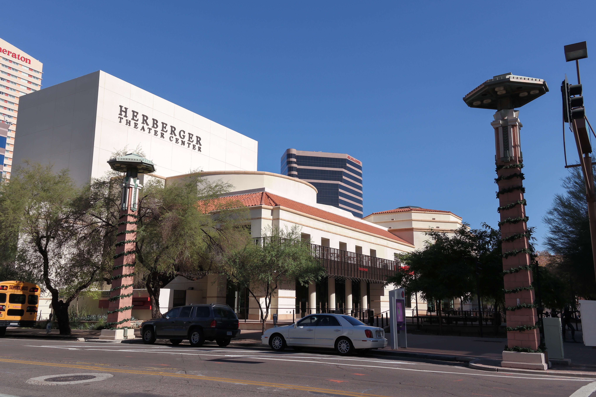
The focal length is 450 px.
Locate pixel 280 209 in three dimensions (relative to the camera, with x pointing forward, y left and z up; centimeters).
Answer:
(3316, 129, -78)

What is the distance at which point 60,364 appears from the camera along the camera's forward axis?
38.5ft

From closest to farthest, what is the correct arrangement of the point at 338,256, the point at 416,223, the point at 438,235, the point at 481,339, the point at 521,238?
the point at 521,238 → the point at 481,339 → the point at 438,235 → the point at 338,256 → the point at 416,223

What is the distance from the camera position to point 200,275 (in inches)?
1182

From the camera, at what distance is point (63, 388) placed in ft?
27.3

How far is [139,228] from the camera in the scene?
25.8m

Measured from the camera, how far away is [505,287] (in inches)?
552

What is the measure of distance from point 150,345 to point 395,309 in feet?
33.0

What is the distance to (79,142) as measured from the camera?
43938 mm

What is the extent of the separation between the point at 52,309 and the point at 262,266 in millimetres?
20779

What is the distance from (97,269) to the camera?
2592 cm

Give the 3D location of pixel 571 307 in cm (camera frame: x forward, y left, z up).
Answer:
(6856, -4131, -1651)

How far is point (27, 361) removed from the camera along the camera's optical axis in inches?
480

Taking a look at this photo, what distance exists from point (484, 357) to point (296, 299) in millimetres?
22406

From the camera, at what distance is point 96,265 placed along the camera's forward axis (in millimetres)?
25656

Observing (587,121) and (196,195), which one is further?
(196,195)

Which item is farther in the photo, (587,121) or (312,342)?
(312,342)

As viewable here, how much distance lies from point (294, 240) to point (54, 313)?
68.4ft

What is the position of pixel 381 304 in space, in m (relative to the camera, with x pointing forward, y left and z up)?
(46.38, -8.52, -10.90)

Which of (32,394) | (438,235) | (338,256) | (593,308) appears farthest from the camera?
(338,256)

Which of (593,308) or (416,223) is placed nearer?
(593,308)

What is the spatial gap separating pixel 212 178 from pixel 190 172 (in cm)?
931

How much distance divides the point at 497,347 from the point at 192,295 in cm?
2400
